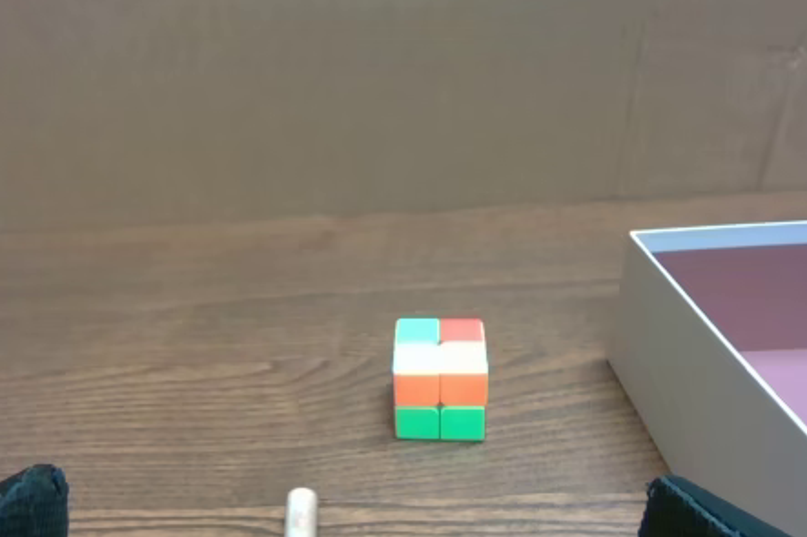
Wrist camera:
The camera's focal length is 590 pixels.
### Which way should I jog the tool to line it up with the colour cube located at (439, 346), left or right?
Right

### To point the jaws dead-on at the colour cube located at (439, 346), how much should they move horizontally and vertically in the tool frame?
43 millimetres right / 98 millimetres down

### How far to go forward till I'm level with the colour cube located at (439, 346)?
204 millimetres

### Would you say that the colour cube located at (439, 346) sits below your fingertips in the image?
No

